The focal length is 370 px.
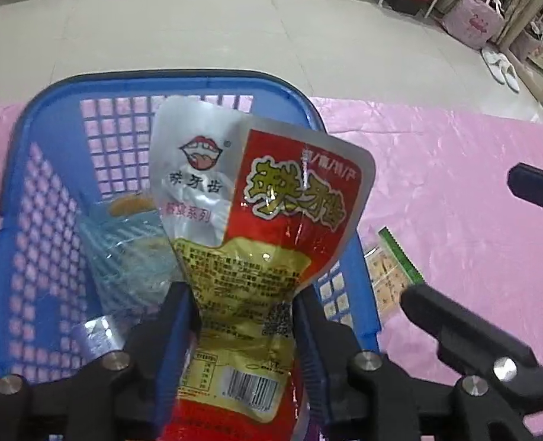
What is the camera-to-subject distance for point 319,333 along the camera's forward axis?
0.093m

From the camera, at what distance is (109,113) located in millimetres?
202

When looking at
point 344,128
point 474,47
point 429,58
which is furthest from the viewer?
point 474,47

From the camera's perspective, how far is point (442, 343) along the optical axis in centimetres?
10.5

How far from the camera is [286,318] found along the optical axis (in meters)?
0.115

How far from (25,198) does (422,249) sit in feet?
1.087

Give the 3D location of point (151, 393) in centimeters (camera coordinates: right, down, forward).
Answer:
(-2.6, 3.9, 7.0)

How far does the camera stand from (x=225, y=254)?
0.112 metres

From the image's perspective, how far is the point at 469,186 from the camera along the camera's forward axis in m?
0.395

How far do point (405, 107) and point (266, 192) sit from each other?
388 mm

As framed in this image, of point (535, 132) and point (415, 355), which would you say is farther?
point (535, 132)

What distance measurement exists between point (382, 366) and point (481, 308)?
0.318 metres

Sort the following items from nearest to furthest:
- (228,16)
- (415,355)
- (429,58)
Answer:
1. (415,355)
2. (228,16)
3. (429,58)

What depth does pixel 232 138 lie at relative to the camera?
0.108 m

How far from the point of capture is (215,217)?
0.361 ft

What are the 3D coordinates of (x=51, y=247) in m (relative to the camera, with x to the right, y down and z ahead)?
(-0.125, 0.017, 0.180)

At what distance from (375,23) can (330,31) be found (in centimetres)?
27.9

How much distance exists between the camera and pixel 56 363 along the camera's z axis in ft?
0.534

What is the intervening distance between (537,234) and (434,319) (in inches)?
16.35

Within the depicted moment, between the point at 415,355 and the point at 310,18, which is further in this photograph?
the point at 310,18

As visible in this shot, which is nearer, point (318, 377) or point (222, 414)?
point (318, 377)

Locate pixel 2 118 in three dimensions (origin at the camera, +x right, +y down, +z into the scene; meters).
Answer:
(-0.276, -0.102, 0.287)

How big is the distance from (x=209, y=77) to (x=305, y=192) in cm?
12.9
